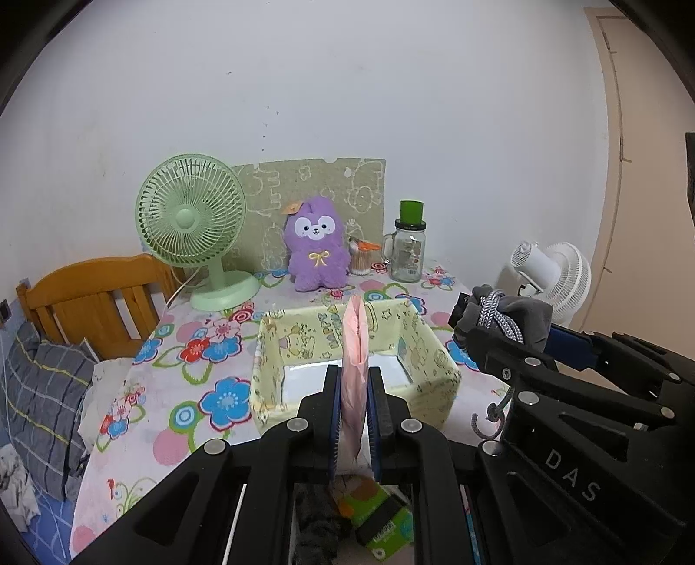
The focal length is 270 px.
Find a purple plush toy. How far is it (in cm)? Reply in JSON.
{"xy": [319, 260], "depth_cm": 56.9}
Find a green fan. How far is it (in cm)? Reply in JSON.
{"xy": [191, 203], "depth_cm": 37.2}
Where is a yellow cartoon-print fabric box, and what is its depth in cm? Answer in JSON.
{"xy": [300, 336], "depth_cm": 34.9}
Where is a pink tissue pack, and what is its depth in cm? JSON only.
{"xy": [355, 330], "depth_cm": 11.8}
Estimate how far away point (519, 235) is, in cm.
78.7
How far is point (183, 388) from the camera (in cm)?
33.1
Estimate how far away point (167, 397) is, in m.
0.31
